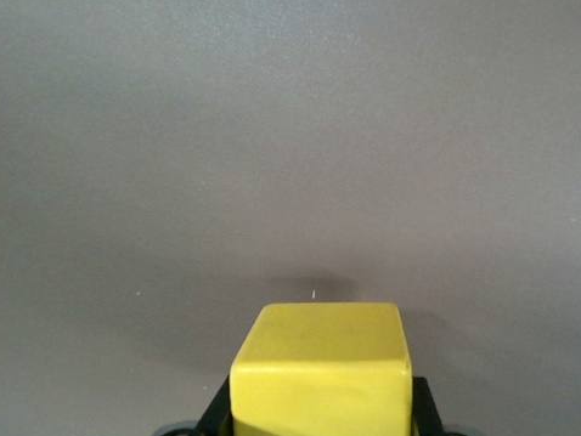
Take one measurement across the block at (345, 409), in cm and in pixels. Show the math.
Physical span ≈ 4.8 cm
Opposite edges: (233, 414), (411, 407)
Span in pixels = √((411 - 233)² + (414 - 407)²) = 178 px
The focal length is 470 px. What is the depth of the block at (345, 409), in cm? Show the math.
Distance from the camera = focal length · physical span / span in pixels = 470 · 4.8 / 178 = 12.7 cm
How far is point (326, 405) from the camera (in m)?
0.126
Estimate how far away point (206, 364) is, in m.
0.213
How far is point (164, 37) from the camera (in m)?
0.191
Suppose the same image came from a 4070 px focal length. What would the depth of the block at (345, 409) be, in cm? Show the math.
Distance from the camera = focal length · physical span / span in pixels = 4070 · 4.8 / 178 = 109.8 cm
